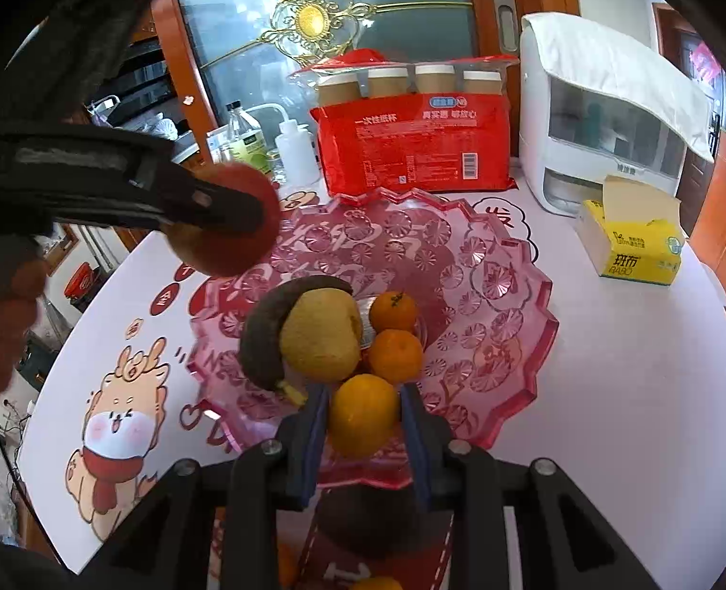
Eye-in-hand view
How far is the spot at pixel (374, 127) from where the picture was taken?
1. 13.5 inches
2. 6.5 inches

1

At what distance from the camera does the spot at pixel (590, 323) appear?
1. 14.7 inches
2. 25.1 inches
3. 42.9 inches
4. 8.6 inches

4

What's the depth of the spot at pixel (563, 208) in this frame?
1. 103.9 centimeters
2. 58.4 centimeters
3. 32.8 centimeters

3

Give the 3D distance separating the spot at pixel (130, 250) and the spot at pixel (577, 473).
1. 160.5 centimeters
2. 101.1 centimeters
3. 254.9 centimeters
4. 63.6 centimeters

1

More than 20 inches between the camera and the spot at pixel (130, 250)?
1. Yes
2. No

1

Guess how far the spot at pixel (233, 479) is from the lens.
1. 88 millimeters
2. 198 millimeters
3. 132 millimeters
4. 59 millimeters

4

